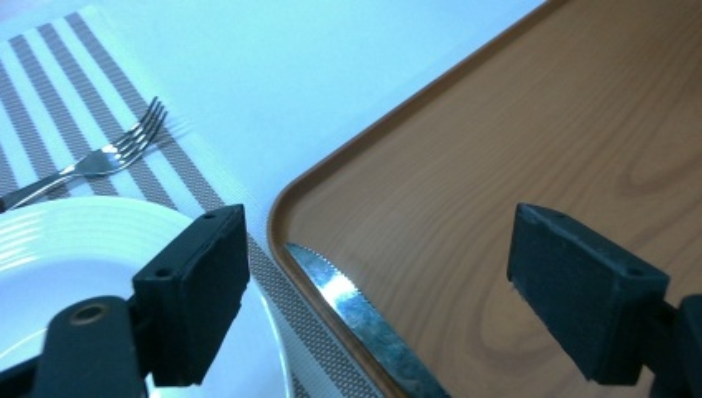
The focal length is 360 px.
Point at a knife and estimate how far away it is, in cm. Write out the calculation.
Position in the image: (365, 322)
Endpoints: (355, 333), (378, 314)
Size in the image = sqrt((378 - 355)^2 + (333 - 314)^2) = 30 px
Actual size: about 1.4 cm
Depth = focal length * actual size / size in the image = 360 * 1.4 / 30 = 16.8 cm
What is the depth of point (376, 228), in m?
0.19
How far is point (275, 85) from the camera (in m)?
0.25
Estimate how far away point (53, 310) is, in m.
0.17
